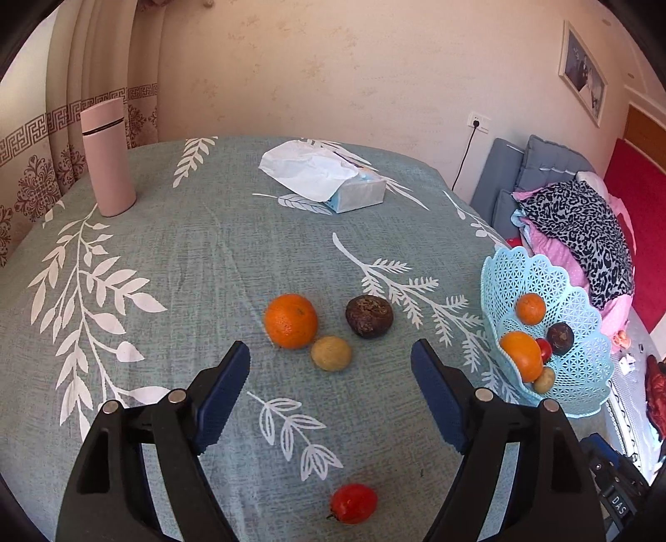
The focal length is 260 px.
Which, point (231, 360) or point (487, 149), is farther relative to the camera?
point (487, 149)

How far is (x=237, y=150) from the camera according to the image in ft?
1.289

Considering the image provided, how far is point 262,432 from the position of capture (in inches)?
5.35

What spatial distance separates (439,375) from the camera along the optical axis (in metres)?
0.082

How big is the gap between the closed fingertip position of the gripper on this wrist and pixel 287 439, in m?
0.073

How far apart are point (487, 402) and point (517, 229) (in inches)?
59.78

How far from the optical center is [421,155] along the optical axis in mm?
1130

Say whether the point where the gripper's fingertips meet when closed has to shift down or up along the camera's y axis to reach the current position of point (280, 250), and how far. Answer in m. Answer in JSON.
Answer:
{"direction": "up", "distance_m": 0.060}

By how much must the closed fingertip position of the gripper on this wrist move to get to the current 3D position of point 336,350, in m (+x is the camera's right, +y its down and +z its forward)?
(0.005, 0.015, 0.037)

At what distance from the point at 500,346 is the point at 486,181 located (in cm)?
148.4

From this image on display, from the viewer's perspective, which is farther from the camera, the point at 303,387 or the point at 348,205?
the point at 348,205

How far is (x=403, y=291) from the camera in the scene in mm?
247

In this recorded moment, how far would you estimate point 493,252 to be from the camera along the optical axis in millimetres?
331

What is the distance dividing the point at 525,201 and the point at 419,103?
79.3 cm

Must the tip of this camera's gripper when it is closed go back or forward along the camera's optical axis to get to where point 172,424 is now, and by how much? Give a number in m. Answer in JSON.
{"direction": "back", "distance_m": 0.076}

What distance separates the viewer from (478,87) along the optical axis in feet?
2.924

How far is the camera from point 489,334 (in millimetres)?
183

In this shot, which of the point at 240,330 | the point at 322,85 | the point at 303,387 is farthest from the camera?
the point at 322,85

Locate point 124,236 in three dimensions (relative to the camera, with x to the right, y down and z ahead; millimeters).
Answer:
(-239, -46, 225)

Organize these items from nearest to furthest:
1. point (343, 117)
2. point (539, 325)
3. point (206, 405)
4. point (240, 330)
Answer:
1. point (206, 405)
2. point (240, 330)
3. point (539, 325)
4. point (343, 117)

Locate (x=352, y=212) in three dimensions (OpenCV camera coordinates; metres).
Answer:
(0.030, -0.084, 0.332)

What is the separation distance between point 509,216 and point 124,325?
63.03 inches

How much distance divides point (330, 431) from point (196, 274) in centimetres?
17.5

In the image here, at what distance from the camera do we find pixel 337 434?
144 millimetres

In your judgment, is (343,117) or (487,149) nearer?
(343,117)

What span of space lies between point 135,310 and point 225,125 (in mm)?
937

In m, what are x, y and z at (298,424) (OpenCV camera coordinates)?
(-0.020, 0.096, 0.145)
